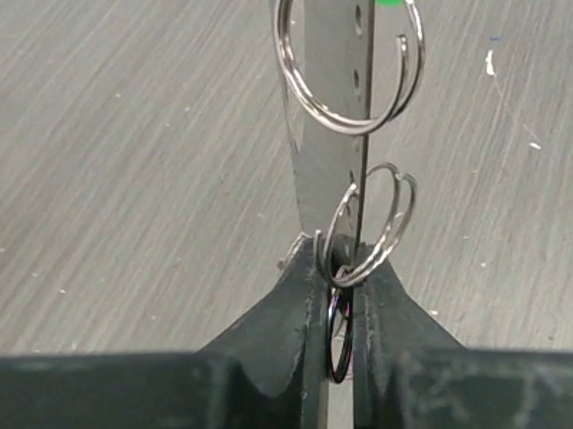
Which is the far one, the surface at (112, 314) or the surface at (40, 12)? the surface at (40, 12)
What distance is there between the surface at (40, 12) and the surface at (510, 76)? about 43.9 centimeters
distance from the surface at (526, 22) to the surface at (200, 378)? about 56.5 centimeters
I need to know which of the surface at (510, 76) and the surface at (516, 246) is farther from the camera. the surface at (510, 76)
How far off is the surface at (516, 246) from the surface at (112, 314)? about 28.3 centimeters
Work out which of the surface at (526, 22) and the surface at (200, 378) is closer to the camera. the surface at (200, 378)
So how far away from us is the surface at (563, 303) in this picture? about 40.0 centimeters
